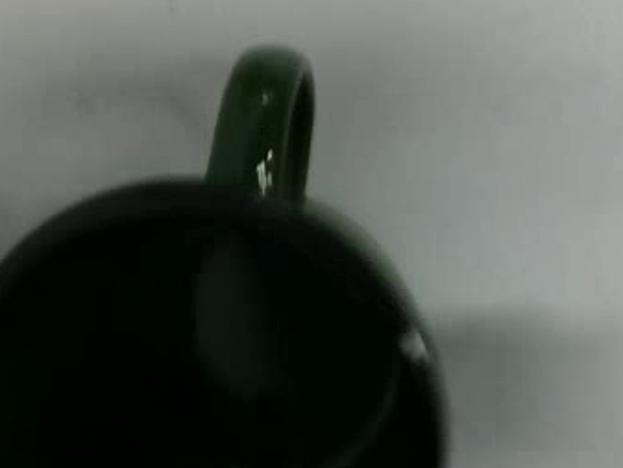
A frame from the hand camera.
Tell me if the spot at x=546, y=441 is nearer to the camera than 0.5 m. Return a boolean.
True

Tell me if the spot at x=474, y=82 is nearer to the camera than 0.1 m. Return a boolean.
False

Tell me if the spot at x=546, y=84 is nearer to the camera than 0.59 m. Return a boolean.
True

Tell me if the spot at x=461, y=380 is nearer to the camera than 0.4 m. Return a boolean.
True

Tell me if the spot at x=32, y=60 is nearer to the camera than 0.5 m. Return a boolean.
True

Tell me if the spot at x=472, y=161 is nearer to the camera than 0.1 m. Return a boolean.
False

